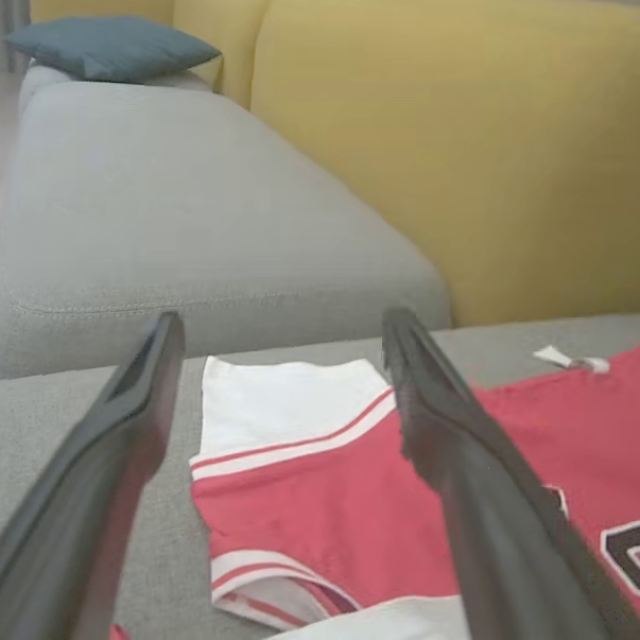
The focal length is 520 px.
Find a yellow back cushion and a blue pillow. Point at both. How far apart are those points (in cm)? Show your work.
Yellow back cushion: at (522, 118), depth ≈ 61.6 cm
Blue pillow: at (117, 49), depth ≈ 144.3 cm
Gap in the image plane ≈ 87.4 cm
Depth gap = 144.3 - 61.6 = 82.7 cm
Distance = √(gap in the image plane² + depth gap²) = √(87.4² + 82.7²) = 120.3 cm
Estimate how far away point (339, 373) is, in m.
0.404
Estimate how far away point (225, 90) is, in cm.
167.1
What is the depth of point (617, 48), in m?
0.549
